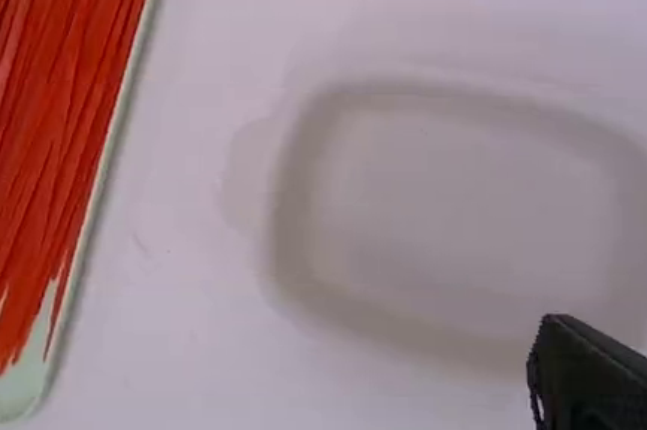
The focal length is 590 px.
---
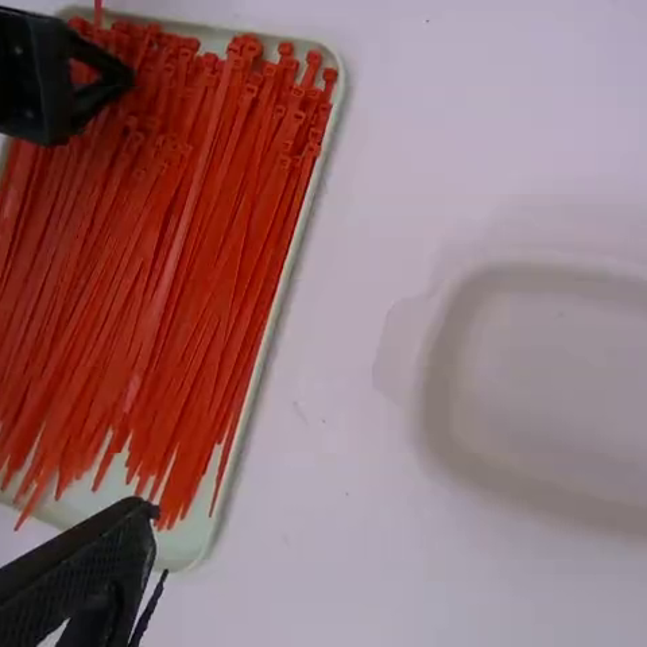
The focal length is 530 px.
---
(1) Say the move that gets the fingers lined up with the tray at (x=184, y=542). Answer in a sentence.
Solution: Move 15.0cm to the left and 21.3cm down to align with the tray at (x=184, y=542).
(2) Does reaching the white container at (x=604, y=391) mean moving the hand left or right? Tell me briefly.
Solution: Right for the white container at (x=604, y=391).
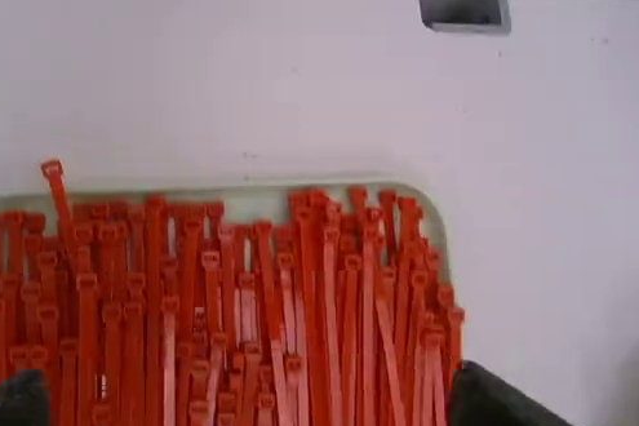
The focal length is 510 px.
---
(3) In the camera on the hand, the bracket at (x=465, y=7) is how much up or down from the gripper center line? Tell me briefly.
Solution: About 4.5cm up.
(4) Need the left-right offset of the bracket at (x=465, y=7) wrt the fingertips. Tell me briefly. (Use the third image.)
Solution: Maybe 15.4cm to the right.
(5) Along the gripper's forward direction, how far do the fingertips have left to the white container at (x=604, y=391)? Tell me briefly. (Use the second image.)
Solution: Roughly 19.3cm.
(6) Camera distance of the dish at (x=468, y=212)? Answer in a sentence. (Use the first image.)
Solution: It's 31.6cm away.
